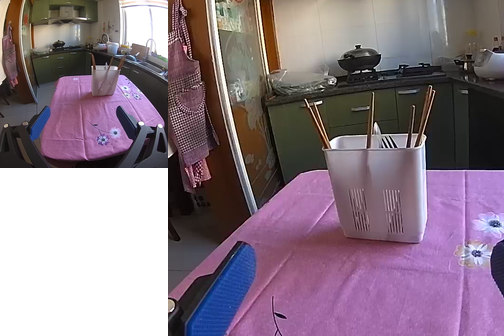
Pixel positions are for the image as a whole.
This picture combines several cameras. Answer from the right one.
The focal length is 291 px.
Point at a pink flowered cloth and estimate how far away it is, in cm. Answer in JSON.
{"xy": [372, 316], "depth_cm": 31.3}
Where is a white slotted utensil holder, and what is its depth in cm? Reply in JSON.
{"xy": [377, 185], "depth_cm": 40.7}
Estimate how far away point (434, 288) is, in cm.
34.2
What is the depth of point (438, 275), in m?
0.362
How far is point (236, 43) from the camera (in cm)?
146.6
